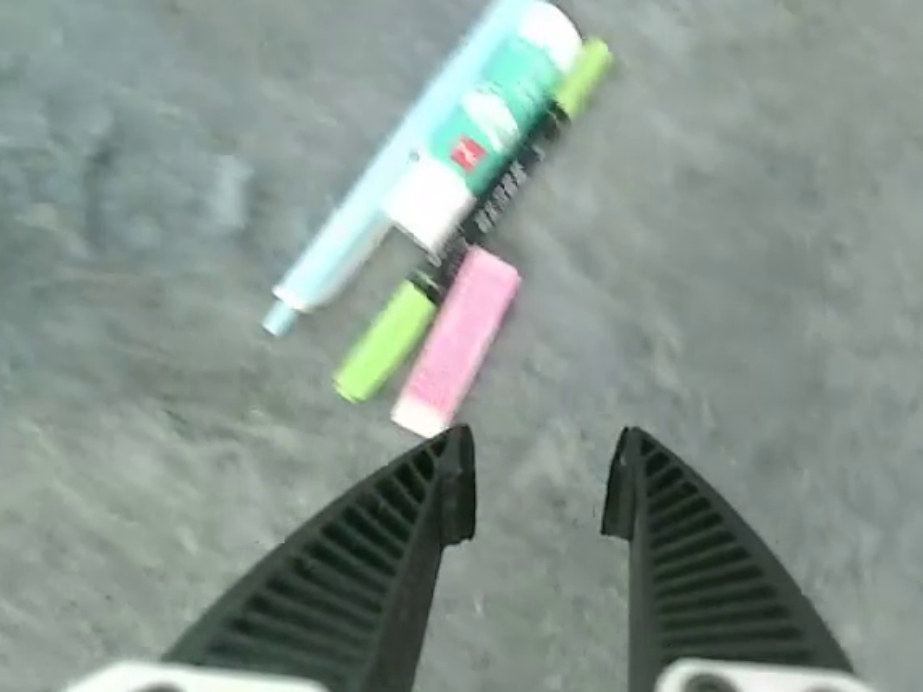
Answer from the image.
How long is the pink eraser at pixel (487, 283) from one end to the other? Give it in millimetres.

59

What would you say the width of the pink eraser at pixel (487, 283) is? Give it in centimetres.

1.8

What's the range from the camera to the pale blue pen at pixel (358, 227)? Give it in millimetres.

225

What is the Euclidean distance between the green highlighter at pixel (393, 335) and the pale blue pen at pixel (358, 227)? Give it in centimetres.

3.5

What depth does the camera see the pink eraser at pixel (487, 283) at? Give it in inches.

8.9

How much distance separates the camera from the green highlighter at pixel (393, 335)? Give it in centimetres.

22.6

